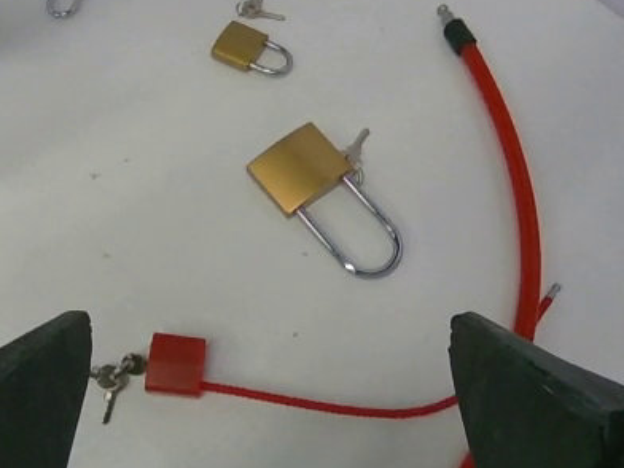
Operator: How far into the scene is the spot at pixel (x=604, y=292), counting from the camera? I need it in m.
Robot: around 0.418 m
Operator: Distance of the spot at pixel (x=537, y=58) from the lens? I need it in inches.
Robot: around 20.2 in
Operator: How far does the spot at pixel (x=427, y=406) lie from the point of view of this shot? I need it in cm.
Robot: around 36.4 cm
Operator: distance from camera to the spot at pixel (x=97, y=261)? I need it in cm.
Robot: around 38.5 cm
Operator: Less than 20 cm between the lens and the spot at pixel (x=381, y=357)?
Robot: no
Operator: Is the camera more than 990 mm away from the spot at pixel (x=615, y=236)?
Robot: no
